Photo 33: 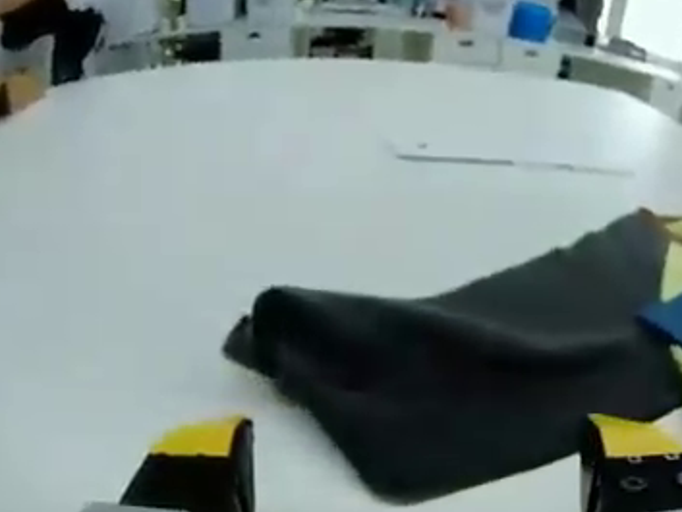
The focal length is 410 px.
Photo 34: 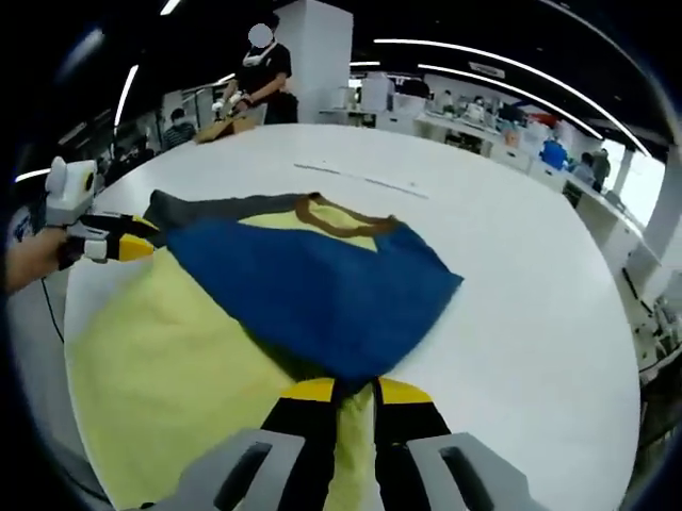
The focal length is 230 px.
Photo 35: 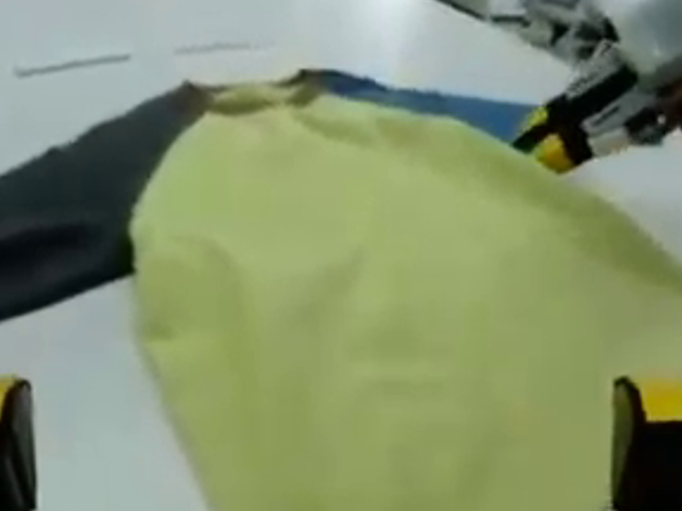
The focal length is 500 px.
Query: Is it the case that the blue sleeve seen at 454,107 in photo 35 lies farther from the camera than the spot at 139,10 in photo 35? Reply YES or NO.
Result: NO
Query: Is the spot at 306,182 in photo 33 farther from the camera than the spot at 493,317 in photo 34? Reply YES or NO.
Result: YES
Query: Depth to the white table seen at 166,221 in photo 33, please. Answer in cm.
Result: roughly 30.8 centimetres
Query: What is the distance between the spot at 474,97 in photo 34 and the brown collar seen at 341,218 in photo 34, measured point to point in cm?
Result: roughly 573.5 centimetres
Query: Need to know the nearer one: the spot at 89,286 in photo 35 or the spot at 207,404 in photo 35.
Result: the spot at 207,404 in photo 35
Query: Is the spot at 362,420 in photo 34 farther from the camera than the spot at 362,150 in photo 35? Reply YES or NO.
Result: NO
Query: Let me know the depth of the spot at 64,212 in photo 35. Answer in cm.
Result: roughly 27.8 centimetres
